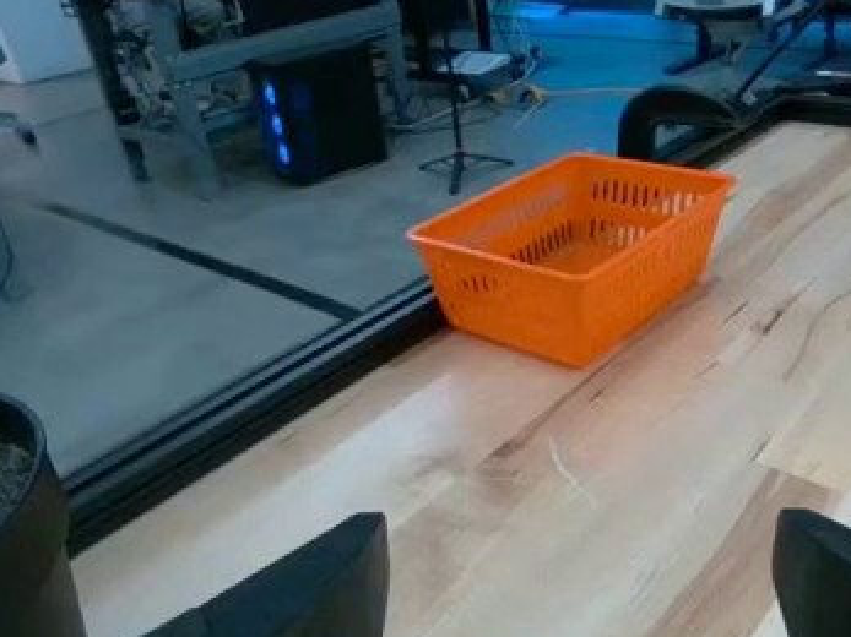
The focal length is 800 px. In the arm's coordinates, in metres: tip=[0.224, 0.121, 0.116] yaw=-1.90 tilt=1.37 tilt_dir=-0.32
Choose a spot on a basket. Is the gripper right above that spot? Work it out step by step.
Basket: at (572, 253)
Spot straight below the gripper: below the image
Error right in the image: about 0.016 m
Error up in the image: about 0.388 m
Image right, in the arm's axes = (cos(yaw), sin(yaw)) = (cos(-1.90), sin(-1.90)) = (-0.323, -0.946)
Image up, in the arm's axes = (-sin(yaw), cos(yaw)) = (0.946, -0.323)
Move = error right * image right + error up * image up = 0.016 * (-0.323, -0.946) + 0.388 * (0.946, -0.323) = (0.362, -0.140) m
Target = tip + move = (0.224, 0.121) + (0.362, -0.140) = (0.586, -0.019) m
Distance to move = sqrt(0.362^2 + (-0.140)^2) = 0.388 m
Lined up (within 0.02 m)? 0.388 >= 0.02, so no
